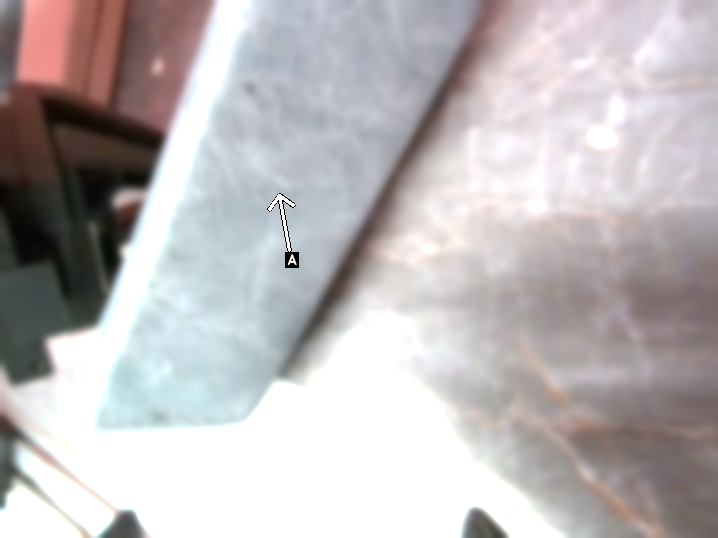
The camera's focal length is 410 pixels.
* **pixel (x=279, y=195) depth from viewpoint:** 12.4 cm.
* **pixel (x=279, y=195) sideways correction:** 0.7 cm left.
